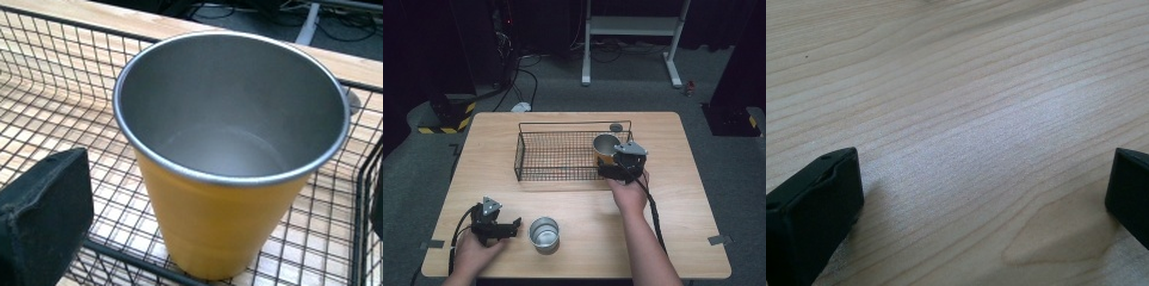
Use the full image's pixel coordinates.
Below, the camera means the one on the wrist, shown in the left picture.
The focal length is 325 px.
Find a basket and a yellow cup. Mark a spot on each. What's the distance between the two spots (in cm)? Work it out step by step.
Basket: pixel (0, 124), depth: about 26.8 cm
Yellow cup: pixel (224, 191), depth: about 9.7 cm
Difference in the image plane: about 17.8 cm
Depth difference = 26.8 - 9.7 = 17.1 cm
Straight-line distance = sqrt(difference in the image plane^2 + depth difference^2) = sqrt(17.8^2 + 17.1^2) = 24.7 cm
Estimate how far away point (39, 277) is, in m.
0.06
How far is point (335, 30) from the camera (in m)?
1.66
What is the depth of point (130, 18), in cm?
39.5
